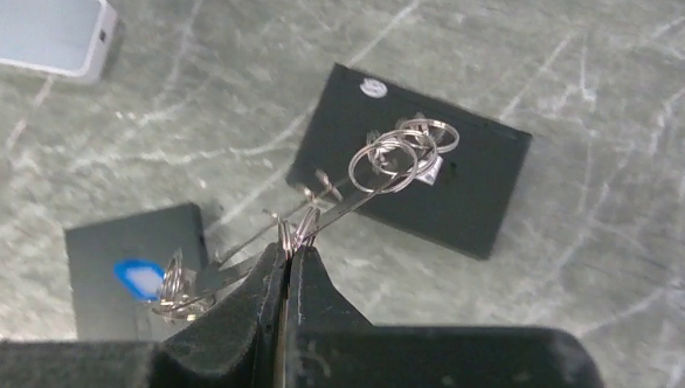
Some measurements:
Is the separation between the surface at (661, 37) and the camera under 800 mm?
Yes
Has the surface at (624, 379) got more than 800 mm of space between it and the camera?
No
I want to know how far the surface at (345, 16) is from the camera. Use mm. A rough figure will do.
From the viewpoint of this photo, the surface at (345, 16) is 423 mm away.
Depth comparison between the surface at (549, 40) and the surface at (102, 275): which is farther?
Of the surface at (549, 40) and the surface at (102, 275), the one sitting further away is the surface at (549, 40).
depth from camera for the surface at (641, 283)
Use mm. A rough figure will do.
Relative to the camera, the surface at (641, 283) sits at a depth of 392 mm.
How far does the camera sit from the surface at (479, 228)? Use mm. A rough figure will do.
Looking through the camera, the surface at (479, 228) is about 372 mm away.
